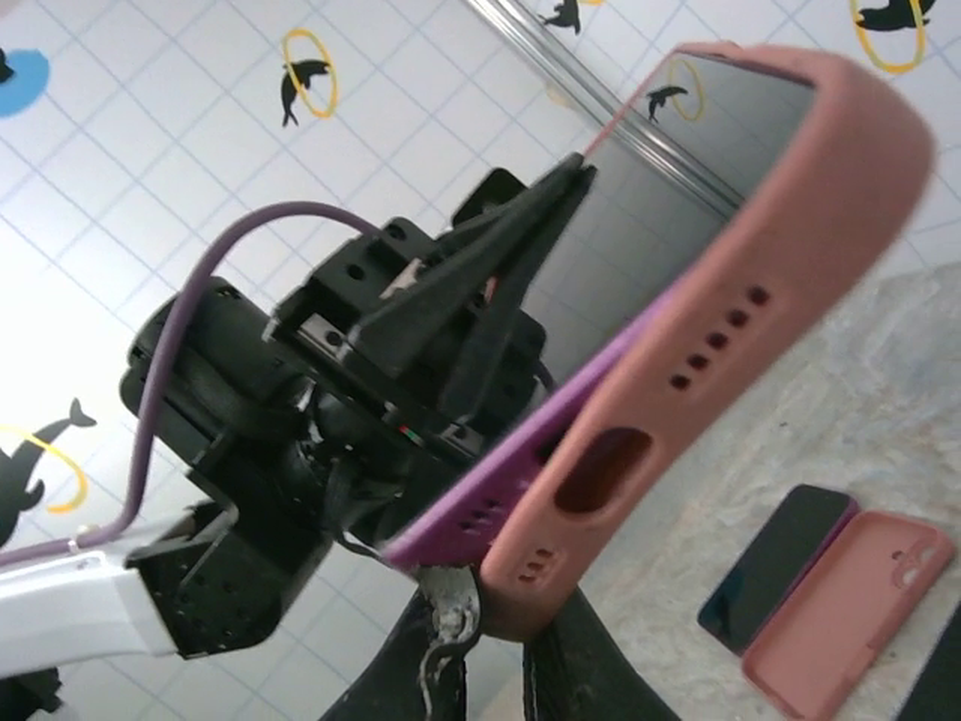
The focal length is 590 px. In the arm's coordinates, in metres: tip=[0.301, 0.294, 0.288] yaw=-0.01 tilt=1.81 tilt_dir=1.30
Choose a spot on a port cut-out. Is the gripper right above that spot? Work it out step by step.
Port cut-out: at (604, 472)
Going straight down, the gripper lands: below the image
Error right in the image ≈ 0.026 m
Error up in the image ≈ -0.029 m, ignoring height (the point only appears above the landing spot because of the viewpoint)
Image right, in the arm's axes = (cos(yaw), sin(yaw)) = (cos(-0.01), sin(-0.01)) = (1.000, -0.010)
Image up, in the arm's axes = (-sin(yaw), cos(yaw)) = (0.010, 1.000)
Move = error right × image right + error up × image up = 0.026 × (1.000, -0.010) + (-0.029) × (0.010, 1.000) = (0.026, -0.029) m
New position = tip + move = (0.301, 0.294) + (0.026, -0.029) = (0.327, 0.265) m
Length of the move = √(0.026² + (-0.029)²) = 0.039 m
Lined up (within 0.02 m)? 0.039 ≥ 0.02, so no
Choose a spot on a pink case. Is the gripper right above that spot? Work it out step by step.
Pink case: at (780, 256)
Going straight down, the gripper lands: below the image
Error right in the image ≈ 0.050 m
Error up in the image ≈ -0.040 m, ignoring height (the point only appears above the landing spot because of the viewpoint)
Image right, in the arm's axes = (cos(yaw), sin(yaw)) = (cos(-0.01), sin(-0.01)) = (1.000, -0.010)
Image up, in the arm's axes = (-sin(yaw), cos(yaw)) = (0.010, 1.000)
Move = error right × image right + error up × image up = 0.050 × (1.000, -0.010) + (-0.040) × (0.010, 1.000) = (0.050, -0.041) m
New position = tip + move = (0.301, 0.294) + (0.050, -0.041) = (0.351, 0.253) m
Length of the move = √(0.050² + (-0.041)²) = 0.065 m
Lined up (within 0.02 m)? 0.065 ≥ 0.02, so no
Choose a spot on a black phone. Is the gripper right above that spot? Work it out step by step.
Black phone: at (774, 565)
Going straight down, the gripper lands: below the image
Error right in the image ≈ 0.030 m
Error up in the image ≈ 0.344 m
Image right, in the arm's axes = (cos(yaw), sin(yaw)) = (cos(-0.01), sin(-0.01)) = (1.000, -0.010)
Image up, in the arm's axes = (-sin(yaw), cos(yaw)) = (0.010, 1.000)
Move = error right × image right + error up × image up = 0.030 × (1.000, -0.010) + 0.344 × (0.010, 1.000) = (0.033, 0.344) m
New position = tip + move = (0.301, 0.294) + (0.033, 0.344) = (0.334, 0.638) m
Length of the move = √(0.033² + 0.344²) = 0.346 m
Lined up (within 0.02 m)? 0.346 ≥ 0.02, so no
